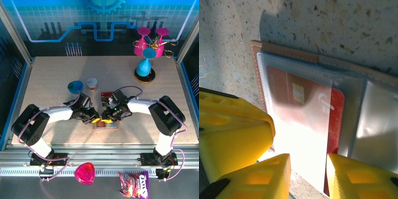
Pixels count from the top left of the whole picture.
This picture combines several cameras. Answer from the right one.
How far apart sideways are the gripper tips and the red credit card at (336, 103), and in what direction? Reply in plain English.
To line the gripper up with the red credit card at (336, 103), it needs to move 0.013m right.

